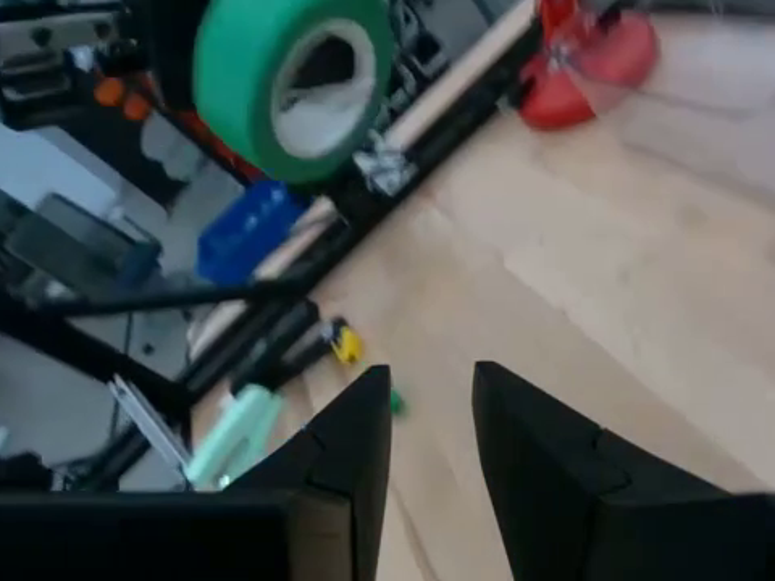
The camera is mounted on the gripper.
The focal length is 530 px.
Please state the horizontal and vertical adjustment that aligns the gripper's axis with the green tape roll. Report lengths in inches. 1.5 inches to the left; 1.8 inches up
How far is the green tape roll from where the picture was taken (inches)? 6.4 inches
